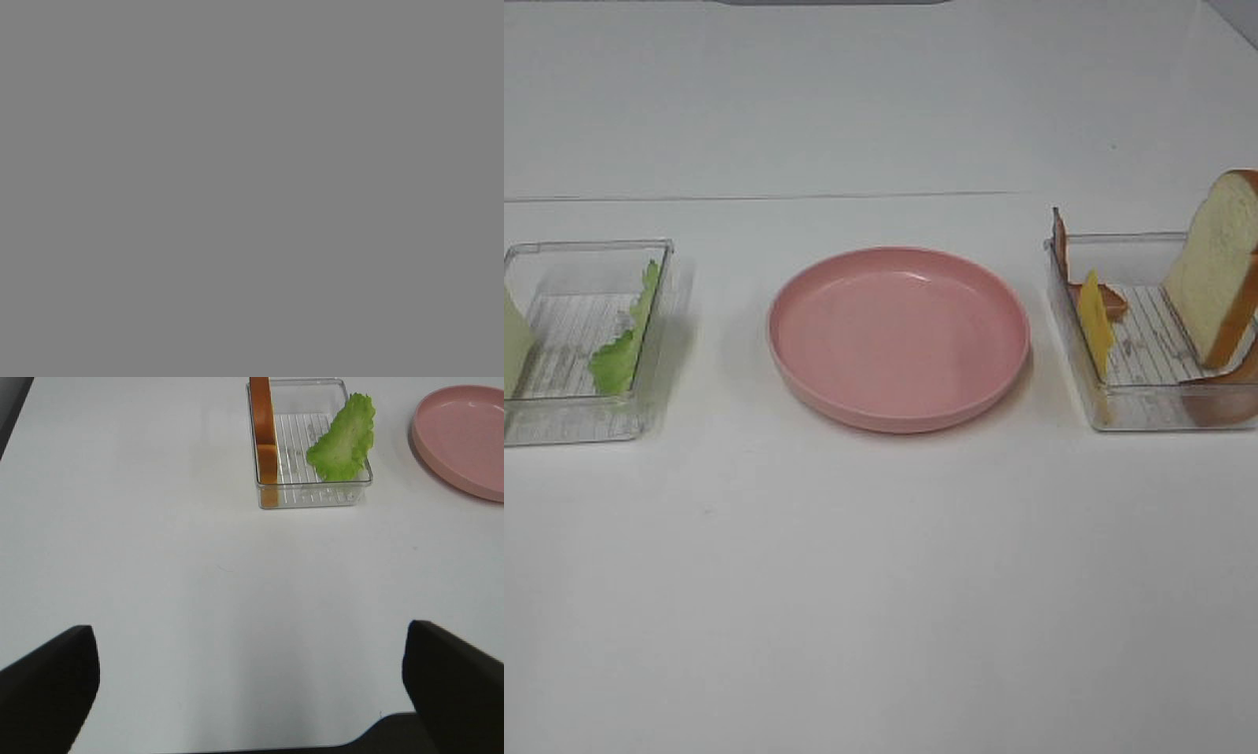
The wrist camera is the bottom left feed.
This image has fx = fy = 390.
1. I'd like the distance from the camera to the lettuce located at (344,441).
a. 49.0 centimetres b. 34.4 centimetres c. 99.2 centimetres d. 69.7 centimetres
a. 49.0 centimetres
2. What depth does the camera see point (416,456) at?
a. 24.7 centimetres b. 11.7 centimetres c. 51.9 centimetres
c. 51.9 centimetres
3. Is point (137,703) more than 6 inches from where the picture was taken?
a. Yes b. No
a. Yes
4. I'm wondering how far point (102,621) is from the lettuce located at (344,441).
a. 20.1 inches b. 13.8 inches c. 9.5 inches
b. 13.8 inches
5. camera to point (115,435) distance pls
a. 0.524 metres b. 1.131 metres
a. 0.524 metres
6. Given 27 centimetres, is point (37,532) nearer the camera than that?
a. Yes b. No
b. No
